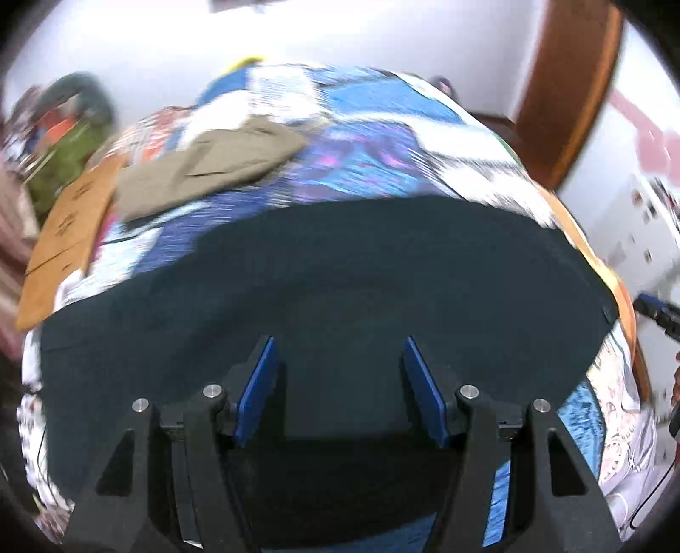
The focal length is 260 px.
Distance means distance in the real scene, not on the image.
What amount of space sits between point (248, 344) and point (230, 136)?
0.389 m

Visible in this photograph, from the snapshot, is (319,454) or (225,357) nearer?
(319,454)

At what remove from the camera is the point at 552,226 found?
31.5cm

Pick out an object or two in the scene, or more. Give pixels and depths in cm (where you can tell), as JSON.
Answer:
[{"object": "wooden board", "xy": [68, 230]}, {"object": "patchwork bedspread", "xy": [374, 145], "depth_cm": 32.9}]

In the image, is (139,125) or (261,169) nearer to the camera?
(261,169)

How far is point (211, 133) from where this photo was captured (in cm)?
38.8

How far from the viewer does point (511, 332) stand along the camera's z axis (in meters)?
0.141

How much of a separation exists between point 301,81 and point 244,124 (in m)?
0.266

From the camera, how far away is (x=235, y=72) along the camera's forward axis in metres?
0.552

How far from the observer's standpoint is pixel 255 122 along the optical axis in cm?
39.7

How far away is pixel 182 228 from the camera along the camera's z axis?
281 millimetres

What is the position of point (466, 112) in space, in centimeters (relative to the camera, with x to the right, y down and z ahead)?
(28.5, -36.9, 45.9)

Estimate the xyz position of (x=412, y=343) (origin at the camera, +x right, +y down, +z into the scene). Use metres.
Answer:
(0.030, 0.028, 0.103)

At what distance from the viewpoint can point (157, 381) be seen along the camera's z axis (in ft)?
0.422

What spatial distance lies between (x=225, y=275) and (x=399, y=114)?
1.276 feet

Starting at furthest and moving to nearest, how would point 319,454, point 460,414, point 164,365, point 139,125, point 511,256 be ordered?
point 139,125, point 511,256, point 164,365, point 319,454, point 460,414

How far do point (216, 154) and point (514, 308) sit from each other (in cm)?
42.9

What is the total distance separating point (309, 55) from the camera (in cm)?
108.6
